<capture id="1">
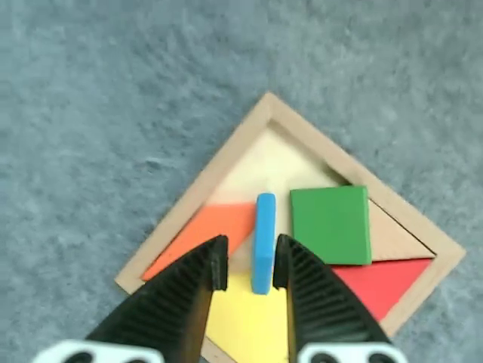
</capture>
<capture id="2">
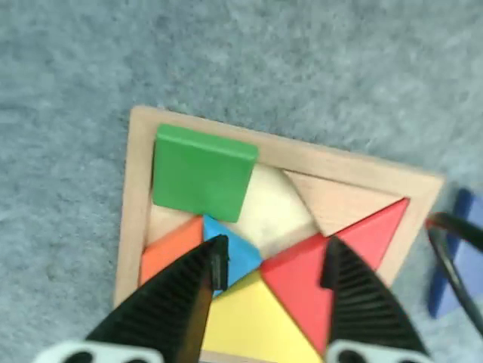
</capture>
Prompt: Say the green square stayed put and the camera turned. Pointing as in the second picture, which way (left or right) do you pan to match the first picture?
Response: Left

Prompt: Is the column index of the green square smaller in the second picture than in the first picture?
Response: Yes

